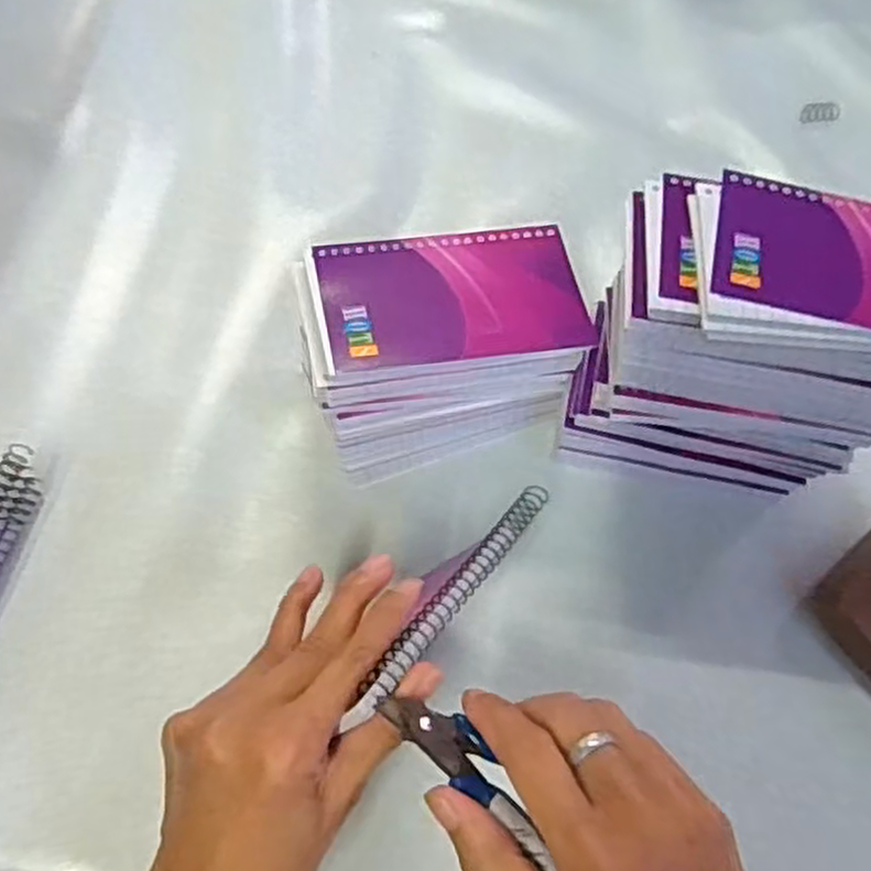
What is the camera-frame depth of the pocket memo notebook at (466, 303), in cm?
41.2
